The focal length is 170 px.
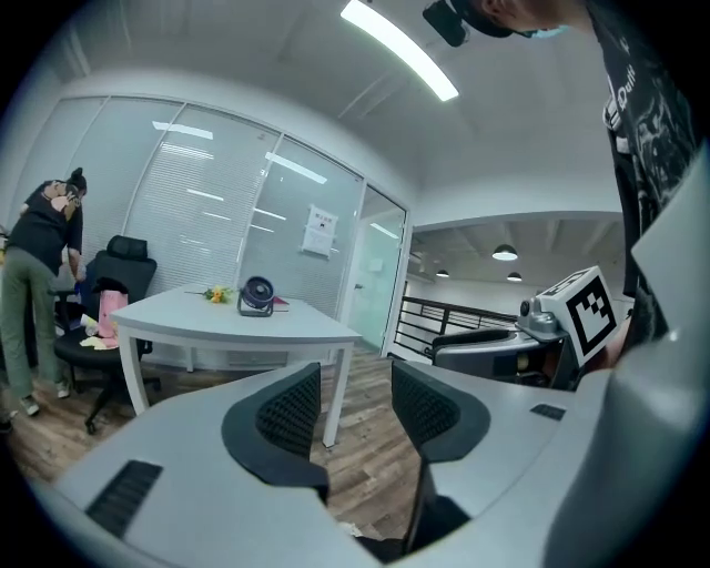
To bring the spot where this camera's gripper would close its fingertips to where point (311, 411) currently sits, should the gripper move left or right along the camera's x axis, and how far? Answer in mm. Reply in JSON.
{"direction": "left", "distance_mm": 35}

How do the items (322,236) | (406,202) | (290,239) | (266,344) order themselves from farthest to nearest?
(406,202) → (322,236) → (290,239) → (266,344)

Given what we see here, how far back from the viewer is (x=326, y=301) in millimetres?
1881

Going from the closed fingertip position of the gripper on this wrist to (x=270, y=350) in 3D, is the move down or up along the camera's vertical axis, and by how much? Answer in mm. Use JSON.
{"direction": "down", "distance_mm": 199}

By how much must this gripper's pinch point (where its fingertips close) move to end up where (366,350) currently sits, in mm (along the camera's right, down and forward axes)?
(158, 1037, 2580)

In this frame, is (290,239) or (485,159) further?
(485,159)

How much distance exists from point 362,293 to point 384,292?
40.9 centimetres

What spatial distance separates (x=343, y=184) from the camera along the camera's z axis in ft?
6.096

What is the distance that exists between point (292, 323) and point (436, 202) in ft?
9.252

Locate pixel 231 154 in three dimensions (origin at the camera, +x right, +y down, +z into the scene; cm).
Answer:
(-116.0, -120.7, 110.0)

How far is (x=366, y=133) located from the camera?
6.447 ft

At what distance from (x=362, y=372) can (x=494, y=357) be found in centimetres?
209.2

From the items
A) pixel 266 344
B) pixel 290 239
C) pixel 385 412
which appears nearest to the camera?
pixel 266 344

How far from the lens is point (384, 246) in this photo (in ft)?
8.414

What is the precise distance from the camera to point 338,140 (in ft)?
5.663

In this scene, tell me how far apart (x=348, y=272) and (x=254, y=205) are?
1.233m

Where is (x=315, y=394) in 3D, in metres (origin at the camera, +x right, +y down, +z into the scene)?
(-0.025, 0.068, 0.091)

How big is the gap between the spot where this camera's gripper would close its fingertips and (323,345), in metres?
0.652

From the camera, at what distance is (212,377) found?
1.093 metres

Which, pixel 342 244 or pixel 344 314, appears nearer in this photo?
pixel 342 244

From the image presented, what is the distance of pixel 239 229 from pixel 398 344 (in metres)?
3.030

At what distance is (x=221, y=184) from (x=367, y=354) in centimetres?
283.4

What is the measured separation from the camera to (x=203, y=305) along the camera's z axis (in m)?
0.666

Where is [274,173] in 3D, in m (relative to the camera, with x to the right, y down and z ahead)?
(-0.810, -1.101, 1.381)

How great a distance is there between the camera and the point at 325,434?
802mm

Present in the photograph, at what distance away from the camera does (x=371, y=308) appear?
2551mm

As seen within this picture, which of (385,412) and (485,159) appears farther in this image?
(485,159)
